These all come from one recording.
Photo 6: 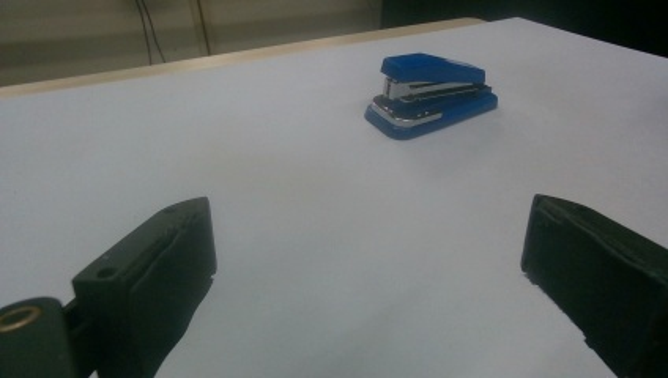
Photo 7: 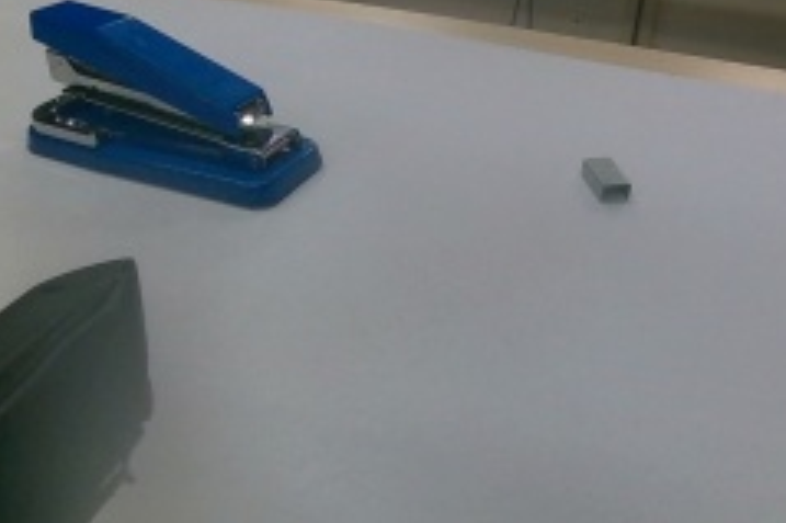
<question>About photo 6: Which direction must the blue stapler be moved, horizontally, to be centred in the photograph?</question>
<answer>left</answer>
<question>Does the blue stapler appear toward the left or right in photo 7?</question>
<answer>left</answer>
